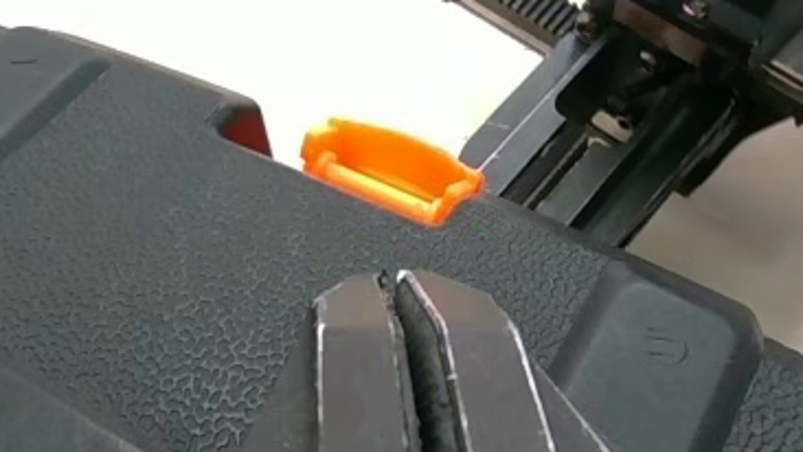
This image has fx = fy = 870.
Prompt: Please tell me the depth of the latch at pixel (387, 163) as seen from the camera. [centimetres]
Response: 14.2

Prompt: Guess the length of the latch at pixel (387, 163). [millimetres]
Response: 29

